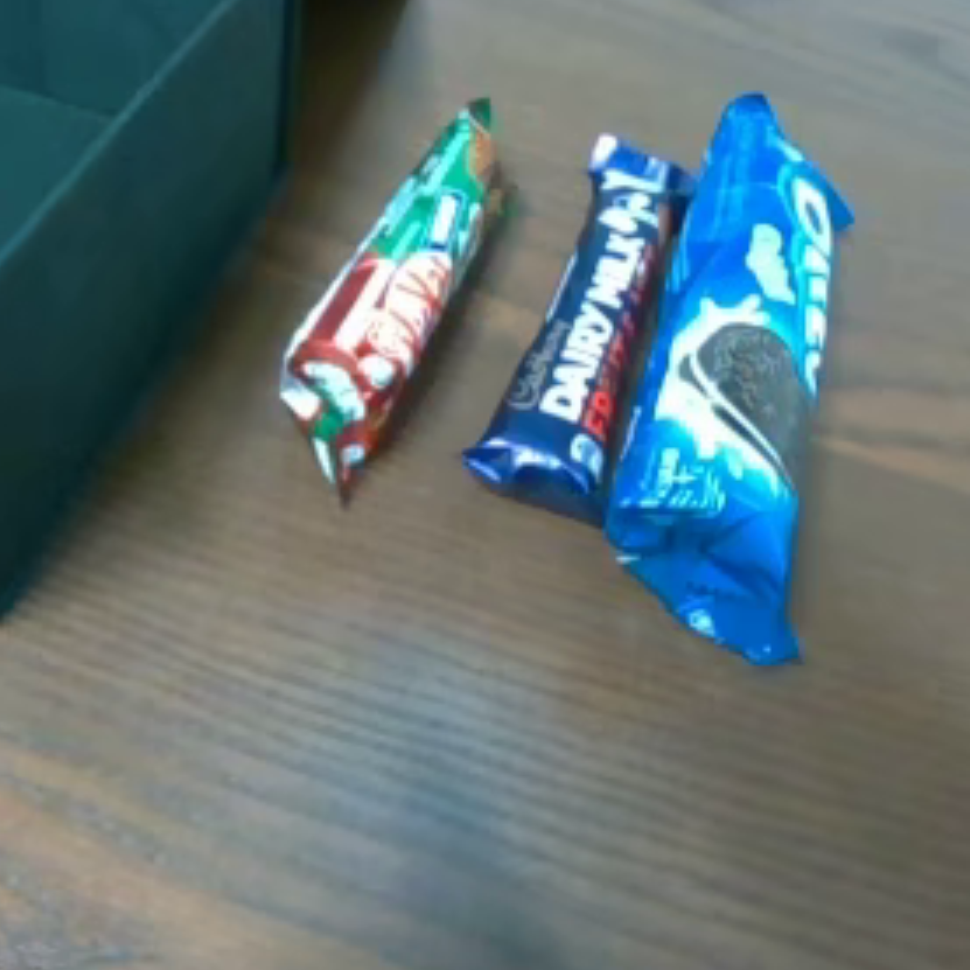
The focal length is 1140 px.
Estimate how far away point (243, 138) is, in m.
0.312
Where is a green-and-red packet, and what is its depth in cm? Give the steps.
Position in the image: (369, 327)
Edge pixels: (348, 263), (441, 311)
Size in the image = sqrt((441 - 348)^2 + (311 - 263)^2) = 105 px
Actual size: about 2.7 cm
Depth = focal length * actual size / size in the image = 1140 * 2.7 / 105 = 29.3 cm
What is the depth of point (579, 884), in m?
0.227
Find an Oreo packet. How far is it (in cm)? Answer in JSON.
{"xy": [705, 506], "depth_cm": 24.7}
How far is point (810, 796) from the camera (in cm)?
24.9
